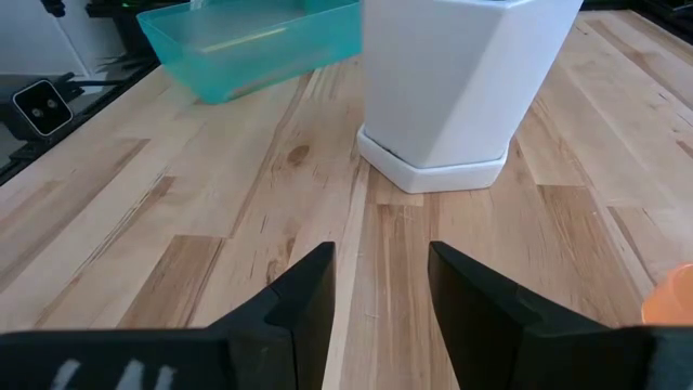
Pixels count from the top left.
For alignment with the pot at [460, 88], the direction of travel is right.
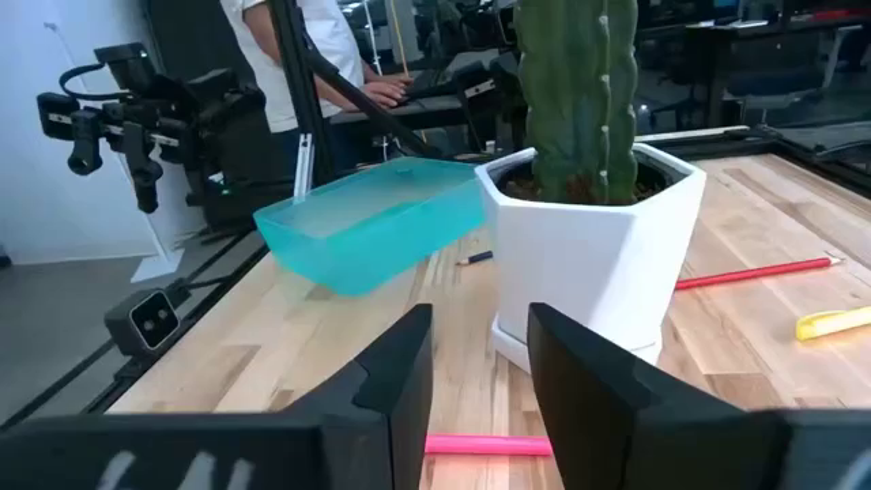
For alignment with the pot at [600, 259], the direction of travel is right.
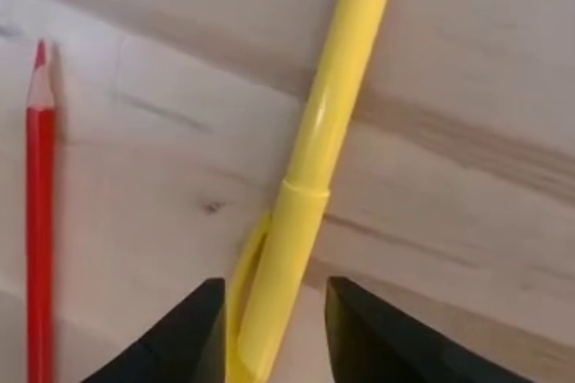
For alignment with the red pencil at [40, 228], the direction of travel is left.
